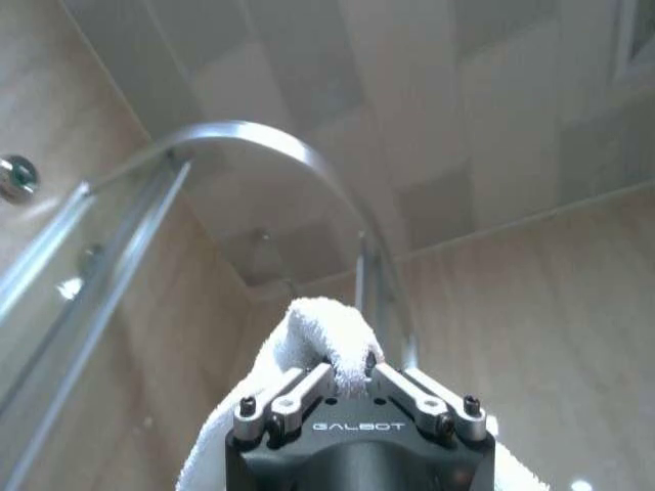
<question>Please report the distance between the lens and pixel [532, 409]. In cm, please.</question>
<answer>About 99.0 cm</answer>
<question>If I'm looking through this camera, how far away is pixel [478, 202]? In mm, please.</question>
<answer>About 1312 mm</answer>
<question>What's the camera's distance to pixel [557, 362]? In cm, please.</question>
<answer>About 103.1 cm</answer>
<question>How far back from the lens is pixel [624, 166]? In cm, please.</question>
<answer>About 116.3 cm</answer>
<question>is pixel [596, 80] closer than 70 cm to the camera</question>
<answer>No</answer>
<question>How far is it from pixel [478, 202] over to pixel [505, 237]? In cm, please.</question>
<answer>About 17.3 cm</answer>
